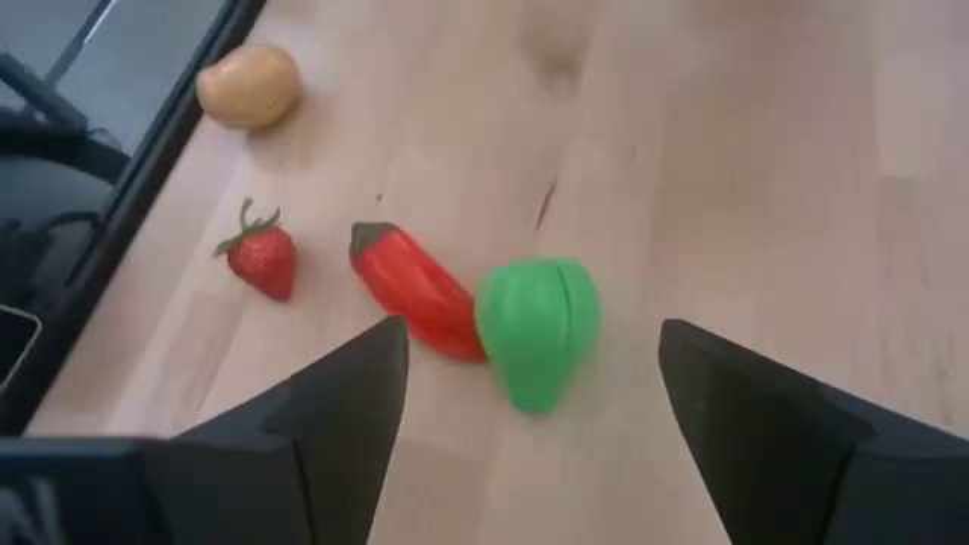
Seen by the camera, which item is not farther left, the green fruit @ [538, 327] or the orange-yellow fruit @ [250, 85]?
the green fruit
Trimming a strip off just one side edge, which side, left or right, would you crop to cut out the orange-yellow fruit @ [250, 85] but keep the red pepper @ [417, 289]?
left
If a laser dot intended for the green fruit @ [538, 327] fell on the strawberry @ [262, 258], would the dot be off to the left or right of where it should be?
left
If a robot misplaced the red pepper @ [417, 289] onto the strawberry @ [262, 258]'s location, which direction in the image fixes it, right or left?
right
